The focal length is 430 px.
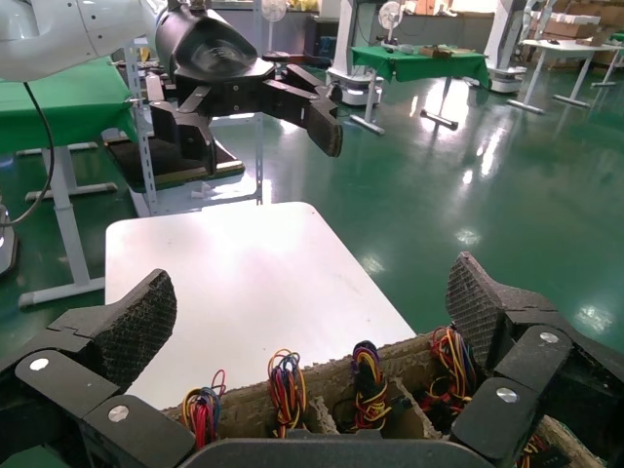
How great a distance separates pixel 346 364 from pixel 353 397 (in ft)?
0.128

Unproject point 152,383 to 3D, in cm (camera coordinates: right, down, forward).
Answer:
(-25.9, 24.3, 66.9)

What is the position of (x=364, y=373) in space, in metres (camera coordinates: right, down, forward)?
(0.048, 0.131, 0.400)

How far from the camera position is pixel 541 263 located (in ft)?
7.368

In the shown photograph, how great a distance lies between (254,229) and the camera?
3.487 ft

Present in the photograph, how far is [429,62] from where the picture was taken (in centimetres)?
348.2

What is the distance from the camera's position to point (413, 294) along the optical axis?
6.577 feet

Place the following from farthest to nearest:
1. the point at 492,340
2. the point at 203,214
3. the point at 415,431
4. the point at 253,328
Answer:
the point at 203,214, the point at 253,328, the point at 415,431, the point at 492,340

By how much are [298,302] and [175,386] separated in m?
0.285

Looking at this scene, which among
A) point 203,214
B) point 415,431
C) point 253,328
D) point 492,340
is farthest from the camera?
point 203,214

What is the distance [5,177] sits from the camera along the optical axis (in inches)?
111.93

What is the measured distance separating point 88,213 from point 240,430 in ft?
8.248

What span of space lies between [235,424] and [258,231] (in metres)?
0.698

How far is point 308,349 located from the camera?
2.434 ft

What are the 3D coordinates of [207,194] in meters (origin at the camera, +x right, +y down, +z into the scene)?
(-0.451, -0.169, 1.796)

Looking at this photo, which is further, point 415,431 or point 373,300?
point 373,300

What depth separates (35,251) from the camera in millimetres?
2128

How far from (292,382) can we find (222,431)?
85 millimetres

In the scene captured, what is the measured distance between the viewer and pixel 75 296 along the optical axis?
1858 millimetres

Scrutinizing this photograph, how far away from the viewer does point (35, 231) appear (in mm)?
2275

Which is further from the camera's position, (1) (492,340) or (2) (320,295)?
(2) (320,295)

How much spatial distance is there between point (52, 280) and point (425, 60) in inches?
121.04

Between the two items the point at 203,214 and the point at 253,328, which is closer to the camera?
the point at 253,328
